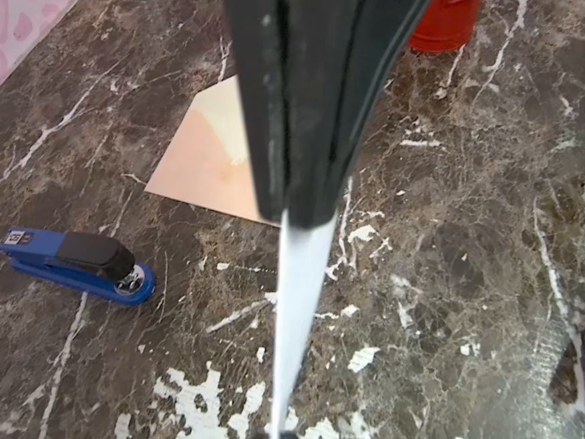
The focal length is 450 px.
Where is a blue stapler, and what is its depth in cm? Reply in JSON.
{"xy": [86, 262], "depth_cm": 36.9}
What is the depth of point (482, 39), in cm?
52.9
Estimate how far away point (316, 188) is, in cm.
7.1
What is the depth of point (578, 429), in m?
0.311
